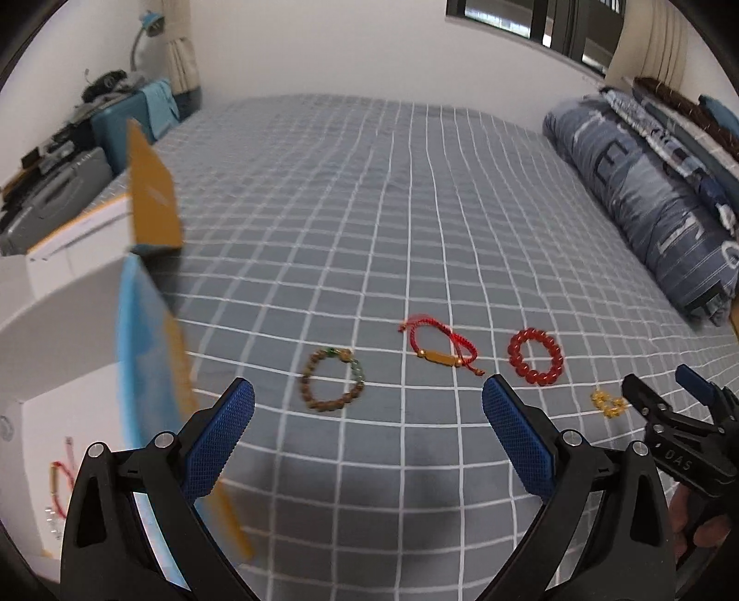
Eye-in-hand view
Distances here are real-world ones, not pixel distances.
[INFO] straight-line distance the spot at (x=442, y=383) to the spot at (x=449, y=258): 19.4 cm
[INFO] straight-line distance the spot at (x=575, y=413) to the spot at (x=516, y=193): 53.5 cm
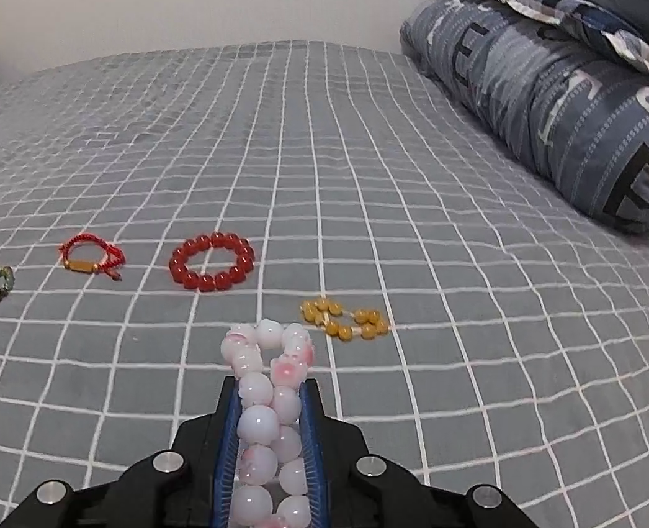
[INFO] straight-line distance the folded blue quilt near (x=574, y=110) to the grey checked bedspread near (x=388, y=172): 31.0 cm
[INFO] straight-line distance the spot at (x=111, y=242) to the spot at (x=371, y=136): 45.9 cm
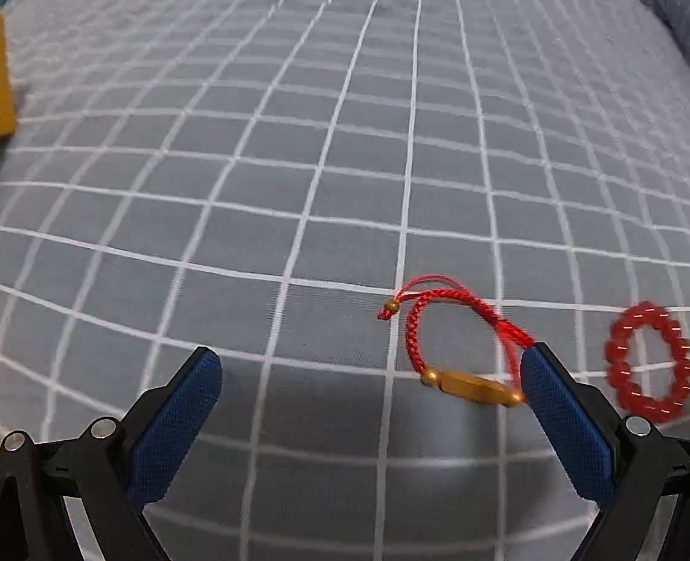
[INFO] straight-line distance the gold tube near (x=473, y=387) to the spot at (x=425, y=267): 6.2 cm
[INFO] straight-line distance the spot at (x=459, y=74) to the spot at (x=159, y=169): 24.6 cm
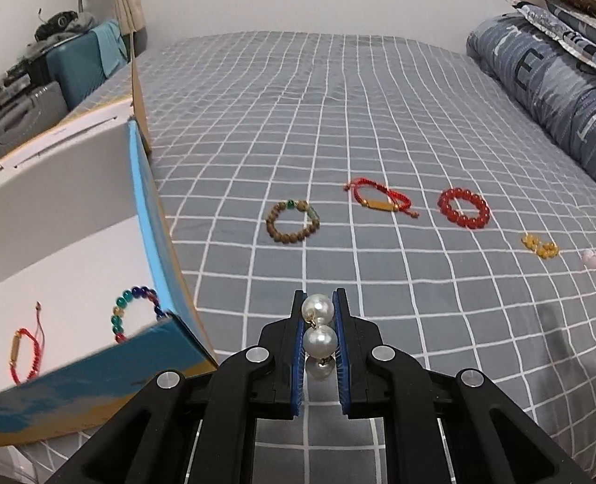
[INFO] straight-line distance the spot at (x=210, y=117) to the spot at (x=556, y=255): 65.1 cm
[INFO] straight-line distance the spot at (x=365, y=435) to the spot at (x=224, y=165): 37.0 cm
